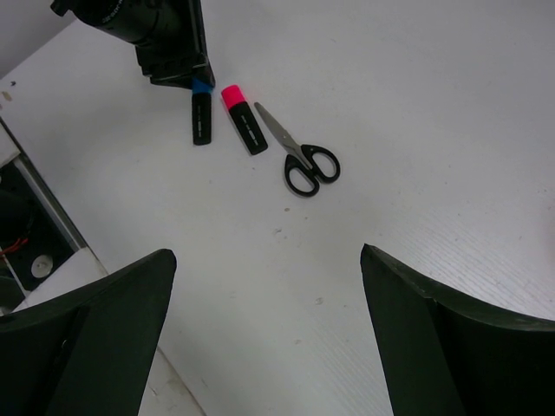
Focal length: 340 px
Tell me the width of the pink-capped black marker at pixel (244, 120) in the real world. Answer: 1.0 inches.
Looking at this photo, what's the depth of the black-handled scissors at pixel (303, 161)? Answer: 16.0 inches.
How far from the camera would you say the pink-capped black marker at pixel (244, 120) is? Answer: 17.0 inches.
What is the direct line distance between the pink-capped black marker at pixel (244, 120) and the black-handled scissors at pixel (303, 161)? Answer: 3.8 inches.
